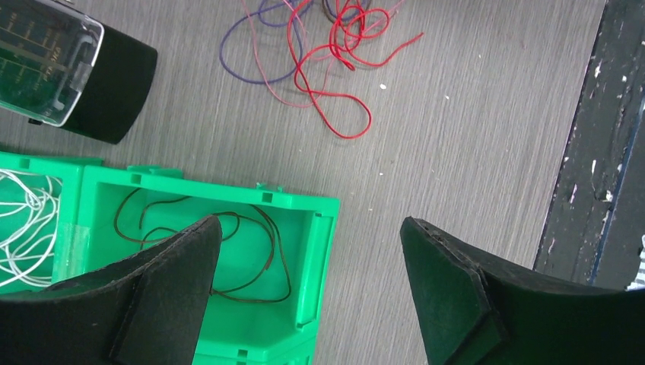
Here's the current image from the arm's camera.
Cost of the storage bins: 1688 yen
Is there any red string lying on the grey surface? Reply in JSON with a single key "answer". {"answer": "yes"}
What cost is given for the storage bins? The storage bins cost 1688 yen.
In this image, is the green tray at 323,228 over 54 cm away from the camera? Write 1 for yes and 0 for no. 0
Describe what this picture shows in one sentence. Two dark gripper fingers reach over a grey wood-grain surface with green bins holding string, a tangle of red, pink and purple string, and a black object with a clear front.
